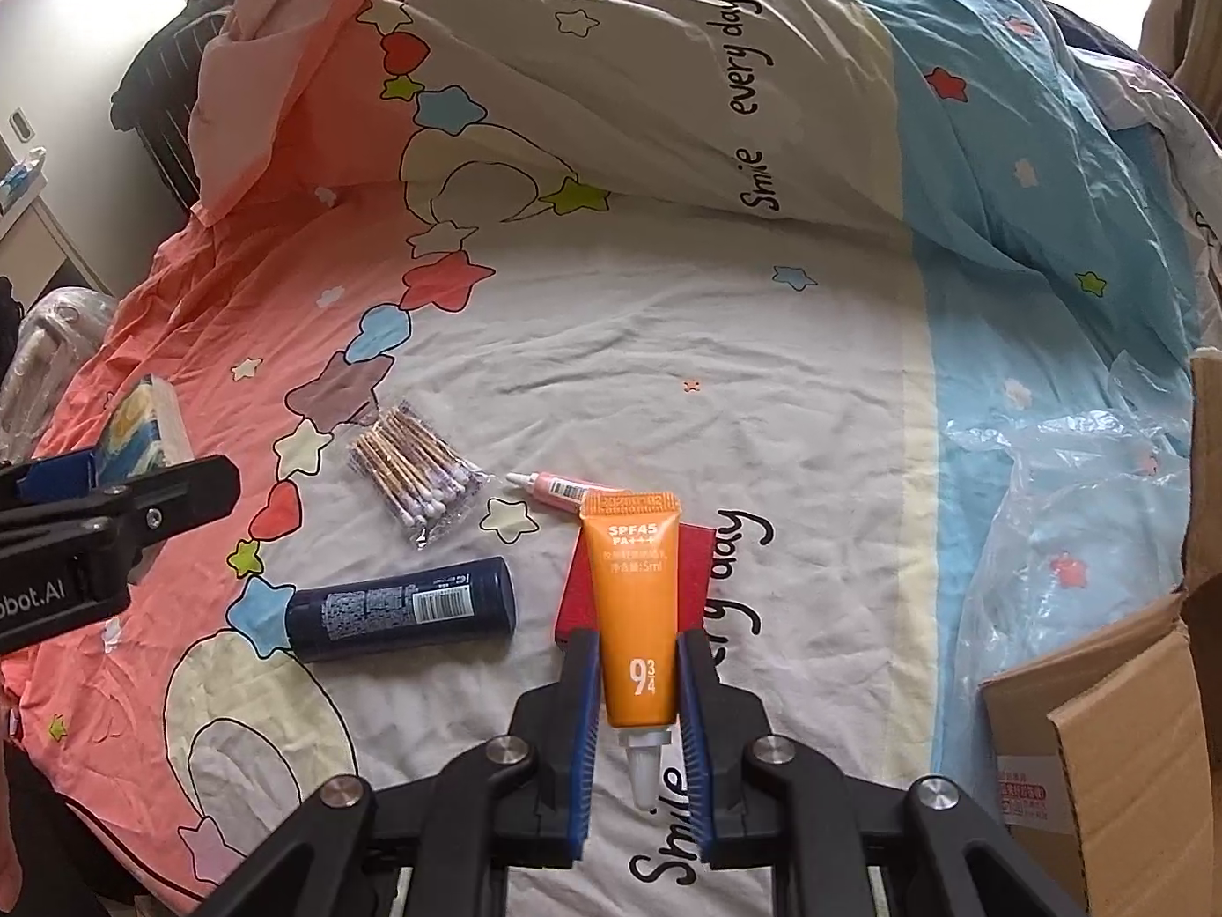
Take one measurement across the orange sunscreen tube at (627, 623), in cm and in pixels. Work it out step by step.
Actual size ≈ 6.3 cm
Edge pixels: (626, 753), (630, 492)
Size in the image = √((630 − 626)² + (753 − 492)²) = 261 px
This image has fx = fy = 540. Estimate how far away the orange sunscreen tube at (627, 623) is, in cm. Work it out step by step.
Distance = focal length × actual size / size in the image = 540 × 6.3 / 261 = 13.0 cm
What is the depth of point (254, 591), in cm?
29.6
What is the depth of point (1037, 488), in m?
0.27
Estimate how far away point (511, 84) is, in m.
0.34
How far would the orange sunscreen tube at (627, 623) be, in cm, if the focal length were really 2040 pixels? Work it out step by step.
Distance = focal length × actual size / size in the image = 2040 × 6.3 / 261 = 49.2 cm
